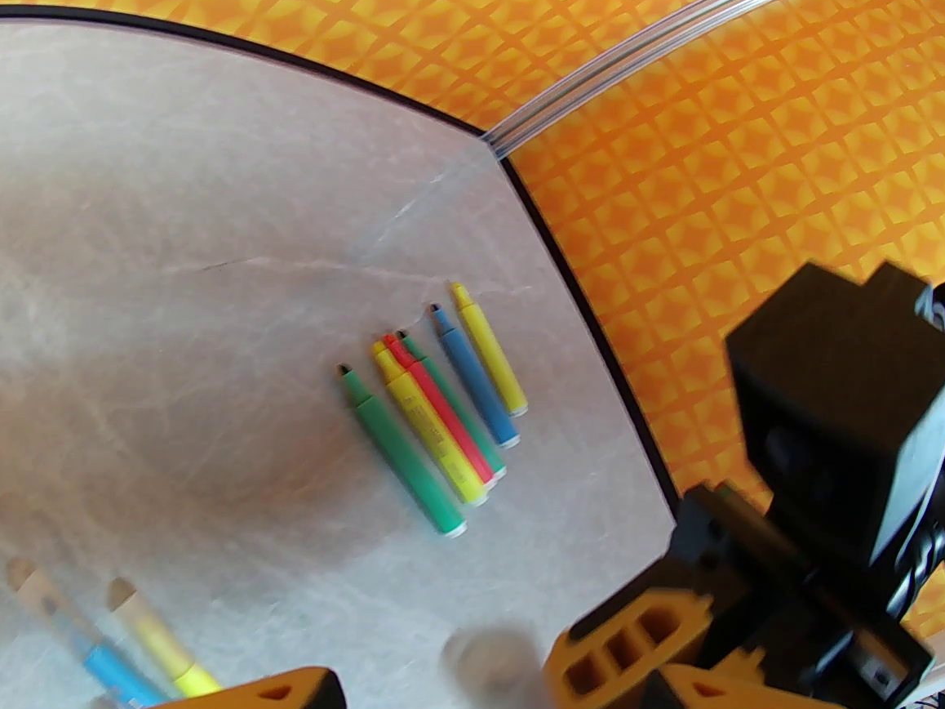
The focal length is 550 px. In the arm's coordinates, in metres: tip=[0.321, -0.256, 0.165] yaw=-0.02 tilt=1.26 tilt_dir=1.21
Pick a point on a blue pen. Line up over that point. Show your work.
Blue pen: at (466, 363)
Where the gripper would land: (176, 687)
Error right in the image ≈ 0.154 m
Error up in the image ≈ 0.257 m
Image right, in the arm's axes = (cos(yaw), sin(yaw)) = (cos(-0.02), sin(-0.02)) = (1.000, -0.020)
Image up, in the arm's axes = (-sin(yaw), cos(yaw)) = (0.020, 1.000)
Move = error right × image right + error up × image up = 0.154 × (1.000, -0.020) + 0.257 × (0.020, 1.000) = (0.159, 0.254) m
New position = tip + move = (0.321, -0.256) + (0.159, 0.254) = (0.480, -0.002) m
Length of the move = √(0.159² + 0.254²) = 0.300 m
Lined up already (within 0.02 m)? 0.300 ≥ 0.02, so no
